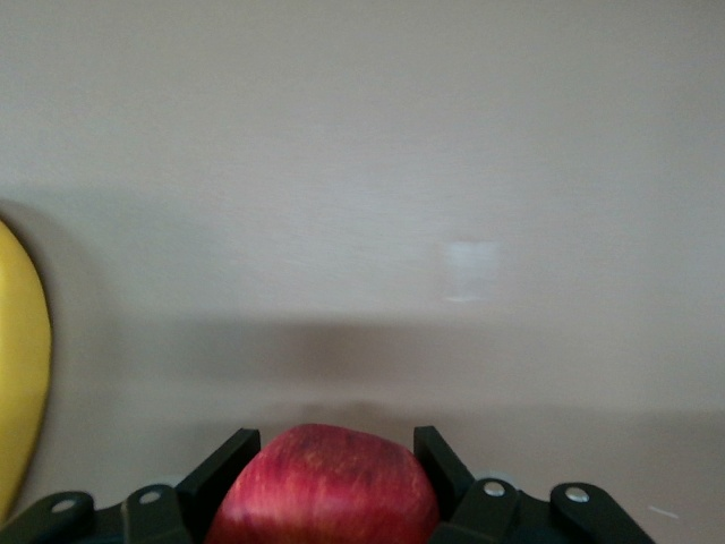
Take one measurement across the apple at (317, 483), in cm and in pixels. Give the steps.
True size ~ 5.3 cm
Edge pixels: (233, 483), (429, 483)
Size in pixels = 429 - 233 = 196 px
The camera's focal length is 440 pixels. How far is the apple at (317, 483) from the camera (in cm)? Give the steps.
Depth = focal length * true size / size in pixels = 440 * 5.3 / 196 = 11.9 cm
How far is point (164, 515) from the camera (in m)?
0.099
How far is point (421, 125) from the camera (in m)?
0.216
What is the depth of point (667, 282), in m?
0.219
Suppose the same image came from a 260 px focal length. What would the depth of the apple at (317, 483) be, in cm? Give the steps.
Depth = focal length * true size / size in pixels = 260 * 5.3 / 196 = 7.0 cm
